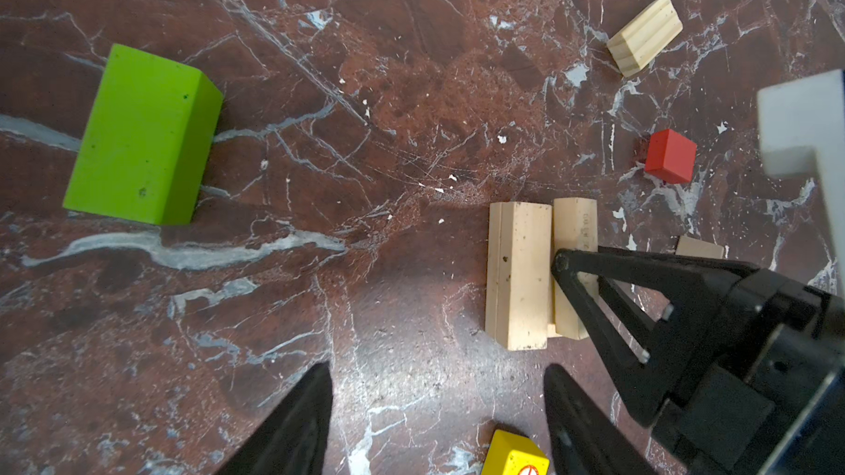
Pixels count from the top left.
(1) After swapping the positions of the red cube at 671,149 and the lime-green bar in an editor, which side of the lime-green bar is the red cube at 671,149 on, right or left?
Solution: left
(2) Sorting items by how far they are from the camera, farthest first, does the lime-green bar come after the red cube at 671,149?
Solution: yes
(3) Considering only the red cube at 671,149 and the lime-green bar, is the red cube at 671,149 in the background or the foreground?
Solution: the background
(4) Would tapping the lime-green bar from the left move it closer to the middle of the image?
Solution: yes
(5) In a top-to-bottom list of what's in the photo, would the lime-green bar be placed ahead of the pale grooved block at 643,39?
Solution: no
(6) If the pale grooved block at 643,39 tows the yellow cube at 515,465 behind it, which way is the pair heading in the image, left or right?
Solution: right
